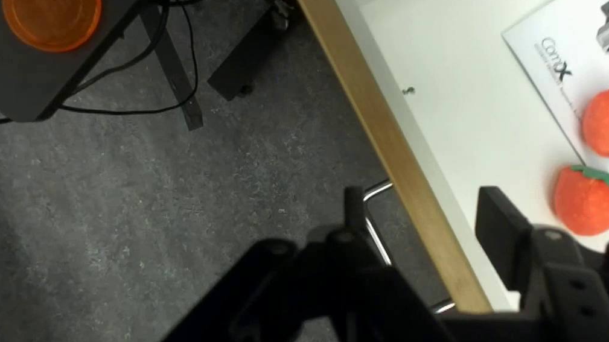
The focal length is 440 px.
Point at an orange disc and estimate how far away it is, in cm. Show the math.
Pixel: (52, 2)
Endpoints: (1, 1), (102, 1)
Size in the image = 102 - 1 = 101 px
Actual size ≈ 6.7 cm
Distance = focal length * actual size / size in the image = 440 * 6.7 / 101 = 29.2 cm
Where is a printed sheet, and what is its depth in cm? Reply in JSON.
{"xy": [559, 41], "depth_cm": 34.0}
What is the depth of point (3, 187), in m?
1.124
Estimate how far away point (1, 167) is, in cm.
112.0
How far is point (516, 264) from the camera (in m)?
0.134
